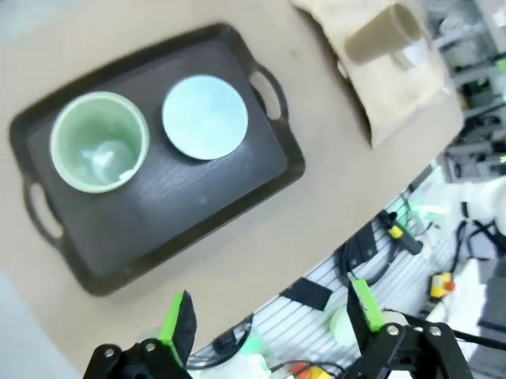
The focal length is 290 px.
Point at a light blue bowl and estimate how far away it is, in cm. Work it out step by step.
Pixel: (204, 112)
Opposite edges: (174, 86), (235, 148)
Apparent size = √((235 - 174)² + (148 - 86)²) = 87 px
True size ≈ 11.6 cm
Depth = focal length × true size / apparent size = 290 × 11.6 / 87 = 38.7 cm
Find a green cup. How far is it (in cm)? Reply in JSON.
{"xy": [99, 144], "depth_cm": 34.8}
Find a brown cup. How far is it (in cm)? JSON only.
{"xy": [394, 29], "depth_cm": 39.0}
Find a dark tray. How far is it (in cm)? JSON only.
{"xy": [120, 232], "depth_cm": 37.0}
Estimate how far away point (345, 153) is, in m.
0.527
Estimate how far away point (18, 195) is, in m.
0.312
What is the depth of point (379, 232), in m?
0.746
